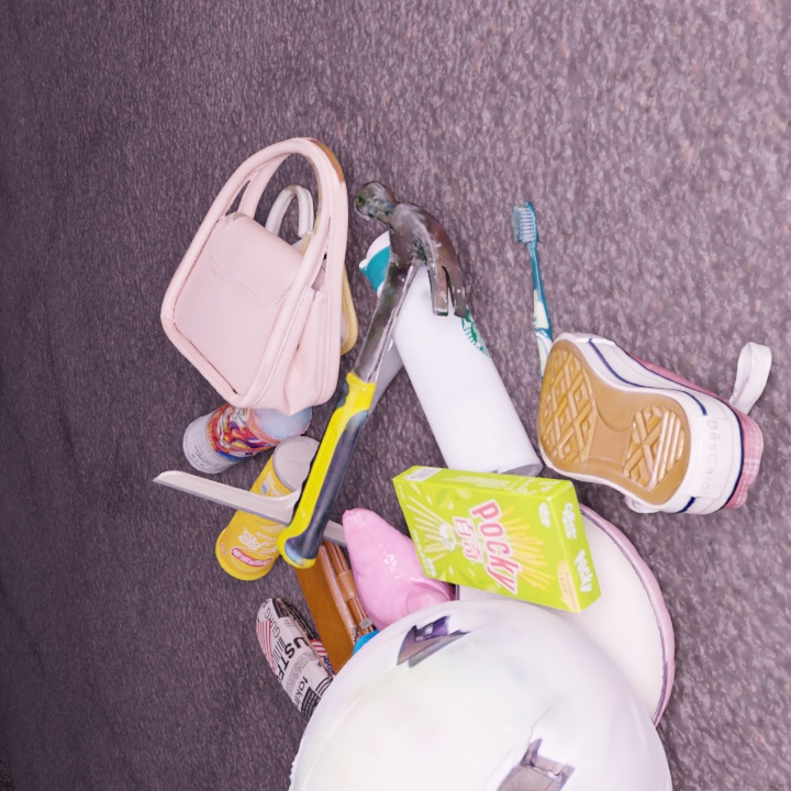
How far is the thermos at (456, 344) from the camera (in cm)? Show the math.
Opposite edges: (385, 233), (498, 473)
Physical size parallel to the image plane ~ 20.7 cm
Size in the image = sqrt((498 - 385)**2 + (473 - 233)**2) = 265 px
Focal length ~ 1010 px
Distance = focal length * physical size / size in the image = 1010 * 20.7 / 265 = 78.9 cm
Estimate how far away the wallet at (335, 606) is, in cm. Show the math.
Opposite edges: (324, 541), (335, 672)
Physical size parallel to the image plane ~ 13.6 cm
Size in the image = sqrt((335 - 324)**2 + (672 - 541)**2) = 131 px
Distance = focal length * physical size / size in the image = 1010 * 13.6 / 131 = 104.9 cm
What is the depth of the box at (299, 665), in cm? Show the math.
Opposite edges: (262, 603), (322, 695)
Physical size parallel to the image plane ~ 12.1 cm
Size in the image = sqrt((322 - 262)**2 + (695 - 603)**2) = 110 px
Distance = focal length * physical size / size in the image = 1010 * 12.1 / 110 = 111.1 cm
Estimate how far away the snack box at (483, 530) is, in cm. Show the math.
Opposite edges: (393, 479), (600, 594)
Physical size parallel to the image plane ~ 16.5 cm
Size in the image = sqrt((600 - 393)**2 + (594 - 479)**2) = 237 px
Distance = focal length * physical size / size in the image = 1010 * 16.5 / 237 = 70.3 cm
